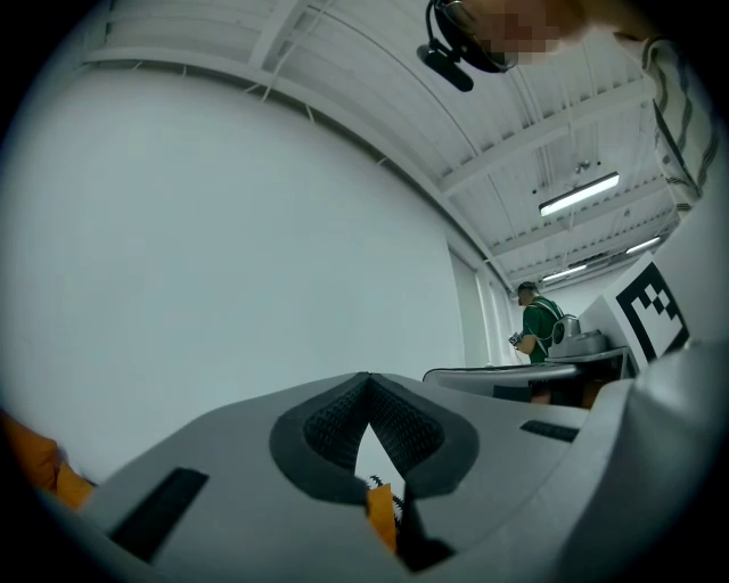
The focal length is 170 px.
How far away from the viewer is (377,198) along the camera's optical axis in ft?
3.631

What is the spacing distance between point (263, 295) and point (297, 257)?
19.7cm

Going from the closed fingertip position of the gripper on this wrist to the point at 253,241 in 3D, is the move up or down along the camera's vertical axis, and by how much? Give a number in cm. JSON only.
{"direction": "up", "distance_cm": 22.3}

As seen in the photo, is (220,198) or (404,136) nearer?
(220,198)

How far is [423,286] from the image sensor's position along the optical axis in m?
1.150

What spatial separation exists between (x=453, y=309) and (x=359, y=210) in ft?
3.618

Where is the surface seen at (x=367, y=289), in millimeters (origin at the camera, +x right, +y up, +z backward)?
(6, 0, -814)

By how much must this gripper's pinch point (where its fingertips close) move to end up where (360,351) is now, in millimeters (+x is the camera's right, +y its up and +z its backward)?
(-31, -204, -585)

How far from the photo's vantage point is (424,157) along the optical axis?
135.3 cm

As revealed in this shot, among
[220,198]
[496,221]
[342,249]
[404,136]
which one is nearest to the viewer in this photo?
[220,198]

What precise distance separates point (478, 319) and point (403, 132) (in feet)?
8.208

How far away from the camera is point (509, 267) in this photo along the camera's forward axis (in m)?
3.283

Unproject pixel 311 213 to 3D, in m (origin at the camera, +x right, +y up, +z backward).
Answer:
(-0.248, 0.349, -0.730)

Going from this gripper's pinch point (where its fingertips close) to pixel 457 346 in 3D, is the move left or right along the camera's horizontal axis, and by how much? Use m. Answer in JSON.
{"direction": "right", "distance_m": 0.727}

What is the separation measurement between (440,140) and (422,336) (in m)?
1.644

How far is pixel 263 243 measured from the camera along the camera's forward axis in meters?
0.560

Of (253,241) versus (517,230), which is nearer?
(253,241)

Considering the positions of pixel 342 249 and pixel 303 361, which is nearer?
pixel 303 361

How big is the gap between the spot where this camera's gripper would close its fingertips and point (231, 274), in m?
0.570

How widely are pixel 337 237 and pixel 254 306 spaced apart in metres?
0.479

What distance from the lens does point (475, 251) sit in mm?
2469

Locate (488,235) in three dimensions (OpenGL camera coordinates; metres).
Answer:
(1.956, 0.879, -2.364)

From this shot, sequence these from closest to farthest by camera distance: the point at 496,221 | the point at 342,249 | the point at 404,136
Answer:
the point at 342,249 → the point at 404,136 → the point at 496,221

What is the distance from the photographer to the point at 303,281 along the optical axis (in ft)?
2.043

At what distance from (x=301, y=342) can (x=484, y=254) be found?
125.02 inches

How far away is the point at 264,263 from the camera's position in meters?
0.546

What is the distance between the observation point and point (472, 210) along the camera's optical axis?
6.309ft
